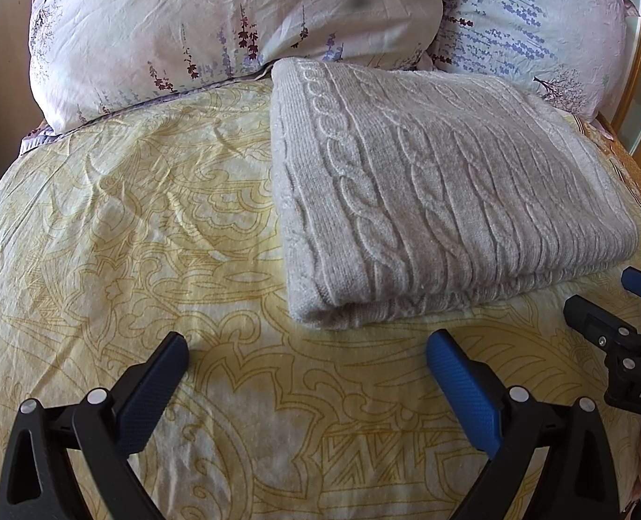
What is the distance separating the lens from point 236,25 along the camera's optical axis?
19.5cm

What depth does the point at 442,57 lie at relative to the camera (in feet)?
0.98

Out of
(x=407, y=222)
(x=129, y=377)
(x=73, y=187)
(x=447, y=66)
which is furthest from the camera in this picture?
(x=447, y=66)

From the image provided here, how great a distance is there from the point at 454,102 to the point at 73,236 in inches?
10.19

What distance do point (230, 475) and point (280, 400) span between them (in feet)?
0.12

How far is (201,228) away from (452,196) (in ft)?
0.40

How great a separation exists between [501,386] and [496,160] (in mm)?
96

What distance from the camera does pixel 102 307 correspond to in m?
0.11

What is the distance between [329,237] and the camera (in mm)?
95

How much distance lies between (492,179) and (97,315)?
0.20 metres

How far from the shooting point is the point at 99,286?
0.387 ft

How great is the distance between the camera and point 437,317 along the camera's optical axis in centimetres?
11.9

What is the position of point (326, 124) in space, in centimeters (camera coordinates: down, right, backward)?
(-5.8, 0.3, -11.3)

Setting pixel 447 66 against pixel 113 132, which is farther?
pixel 447 66

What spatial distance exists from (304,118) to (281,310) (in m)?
0.09

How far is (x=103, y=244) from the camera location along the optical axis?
134 millimetres

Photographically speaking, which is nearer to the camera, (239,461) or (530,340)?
(239,461)

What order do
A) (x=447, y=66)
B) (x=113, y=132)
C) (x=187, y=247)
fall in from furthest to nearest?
(x=447, y=66), (x=113, y=132), (x=187, y=247)

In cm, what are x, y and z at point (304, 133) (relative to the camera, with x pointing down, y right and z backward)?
(-5.4, -0.7, -11.5)

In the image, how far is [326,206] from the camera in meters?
0.10

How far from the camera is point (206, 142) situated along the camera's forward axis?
0.646ft

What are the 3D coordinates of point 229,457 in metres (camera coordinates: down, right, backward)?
(0.072, -0.032, -0.082)

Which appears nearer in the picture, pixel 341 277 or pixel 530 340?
pixel 341 277
